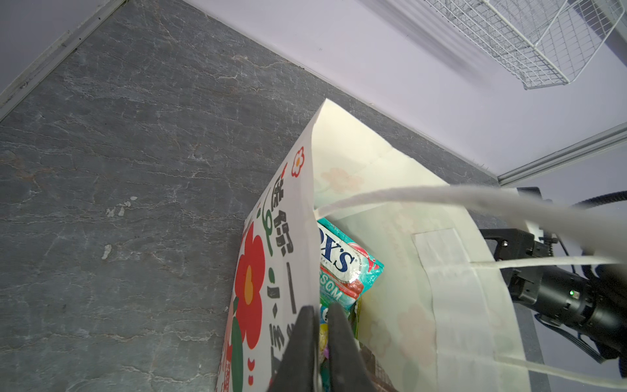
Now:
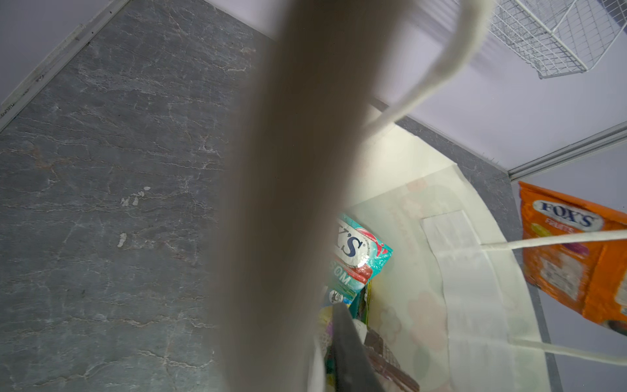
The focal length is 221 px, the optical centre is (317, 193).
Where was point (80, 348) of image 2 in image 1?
[60, 365]
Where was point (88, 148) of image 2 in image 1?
[72, 157]
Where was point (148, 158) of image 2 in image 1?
[135, 167]
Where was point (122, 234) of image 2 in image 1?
[107, 246]
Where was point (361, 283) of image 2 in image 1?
[353, 298]
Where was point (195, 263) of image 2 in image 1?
[182, 274]
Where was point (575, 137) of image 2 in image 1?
[561, 144]
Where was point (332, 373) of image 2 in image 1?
on the gripper
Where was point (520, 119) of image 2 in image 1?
[508, 126]
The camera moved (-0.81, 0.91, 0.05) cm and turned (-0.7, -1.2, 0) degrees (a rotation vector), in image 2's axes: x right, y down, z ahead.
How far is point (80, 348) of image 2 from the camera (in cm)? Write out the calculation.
Match in image 1: (60, 365)
Lens distortion: small, but non-square pixels can throw off triangulation
Depth by eye ≈ 23.5 cm
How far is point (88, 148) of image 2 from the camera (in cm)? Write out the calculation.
Match in image 1: (72, 157)
Lens distortion: small
Without the rotation = (72, 157) rotated by (0.7, 1.2, 0) degrees = (82, 155)
Shift in y = 155 - 148 = 7 px, too small to triangulate
Depth by eye ≈ 29.6 cm
